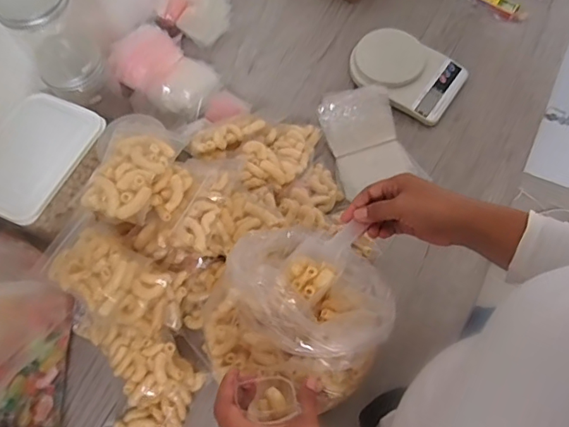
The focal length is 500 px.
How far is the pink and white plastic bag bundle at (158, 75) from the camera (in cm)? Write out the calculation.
Edges: (116, 42), (201, 109)
Actual size ≈ 17.5 cm
Size in pixels = sqrt((201 - 116)^2 + (109 - 42)^2) = 108 px
Distance = focal length * actual size / size in pixels = 500 * 17.5 / 108 = 81.0 cm
